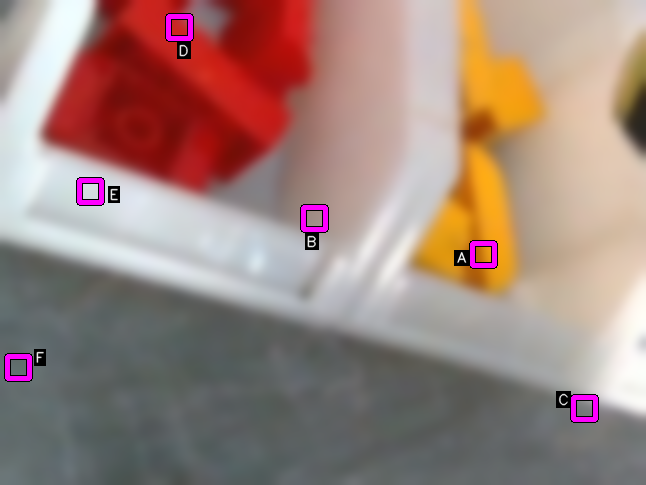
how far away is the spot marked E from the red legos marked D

Around 75 mm.

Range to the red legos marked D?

Close to 316 mm.

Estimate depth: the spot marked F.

Maybe 285 mm.

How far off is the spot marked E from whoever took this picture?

I'd say 268 mm.

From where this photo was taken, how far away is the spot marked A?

Estimated at 363 mm.

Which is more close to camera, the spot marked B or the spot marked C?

the spot marked B

